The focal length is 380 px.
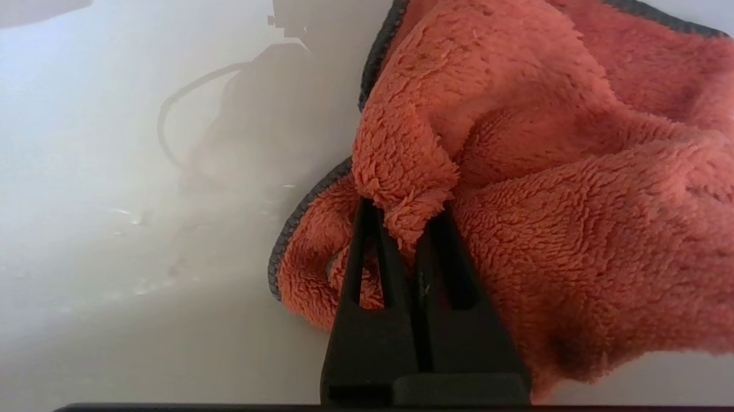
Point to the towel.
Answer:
(545,188)

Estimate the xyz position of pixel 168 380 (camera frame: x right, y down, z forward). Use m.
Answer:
(-0.073, 0.064, 0.136)

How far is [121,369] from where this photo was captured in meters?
0.140

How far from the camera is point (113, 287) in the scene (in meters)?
0.149

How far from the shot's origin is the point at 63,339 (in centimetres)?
14.7

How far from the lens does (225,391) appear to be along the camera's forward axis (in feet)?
0.432

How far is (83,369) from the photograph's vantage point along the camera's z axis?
14.1 cm

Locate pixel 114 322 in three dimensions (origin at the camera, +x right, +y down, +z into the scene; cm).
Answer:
(-10.2, 4.7, 14.9)

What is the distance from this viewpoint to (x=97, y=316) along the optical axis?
0.150 m

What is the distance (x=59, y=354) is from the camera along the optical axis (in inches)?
5.66

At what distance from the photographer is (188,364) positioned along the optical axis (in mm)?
139
